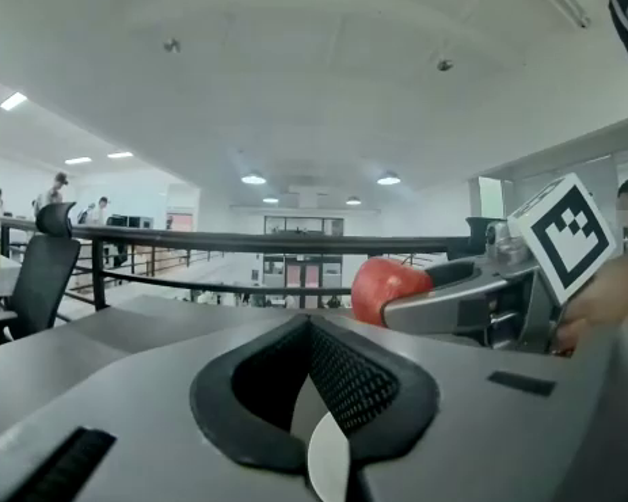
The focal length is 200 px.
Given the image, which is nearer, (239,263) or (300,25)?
(300,25)

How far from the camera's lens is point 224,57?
1959 mm

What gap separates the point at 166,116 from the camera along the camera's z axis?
2.420 metres

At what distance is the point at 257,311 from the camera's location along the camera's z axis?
74.6 cm

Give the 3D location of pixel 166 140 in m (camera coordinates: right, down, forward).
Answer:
(-2.565, -1.814, 2.700)

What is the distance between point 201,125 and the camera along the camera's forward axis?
11.019 feet

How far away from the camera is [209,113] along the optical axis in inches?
125.22

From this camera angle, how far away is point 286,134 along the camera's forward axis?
4.118m

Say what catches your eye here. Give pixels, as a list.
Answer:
- apple (389, 285)

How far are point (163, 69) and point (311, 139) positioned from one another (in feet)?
10.737

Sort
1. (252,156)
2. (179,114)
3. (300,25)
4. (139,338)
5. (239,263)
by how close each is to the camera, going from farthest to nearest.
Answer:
(239,263)
(252,156)
(179,114)
(300,25)
(139,338)

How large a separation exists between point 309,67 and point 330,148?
7.941ft

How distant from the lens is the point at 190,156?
352.5 cm

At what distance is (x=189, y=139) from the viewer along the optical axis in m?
3.230

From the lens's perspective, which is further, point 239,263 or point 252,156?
point 239,263

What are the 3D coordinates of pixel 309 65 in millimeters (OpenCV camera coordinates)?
(-41, -2698, 2259)

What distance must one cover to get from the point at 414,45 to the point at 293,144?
334.6cm

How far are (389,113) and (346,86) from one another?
1.125m
